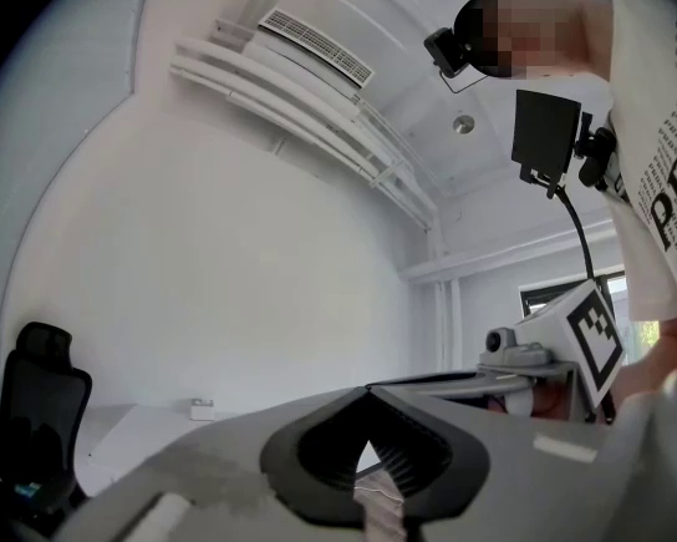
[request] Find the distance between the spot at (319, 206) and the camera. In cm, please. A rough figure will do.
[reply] 180 cm
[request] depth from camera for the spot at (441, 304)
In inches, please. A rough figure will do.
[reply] 81 in
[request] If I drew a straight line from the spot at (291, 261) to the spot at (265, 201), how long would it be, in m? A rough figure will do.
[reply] 0.54 m
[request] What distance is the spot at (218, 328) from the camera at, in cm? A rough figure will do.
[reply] 108 cm
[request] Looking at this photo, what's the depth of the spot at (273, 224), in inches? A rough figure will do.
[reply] 58 in
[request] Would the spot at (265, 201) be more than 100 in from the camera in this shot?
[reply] No
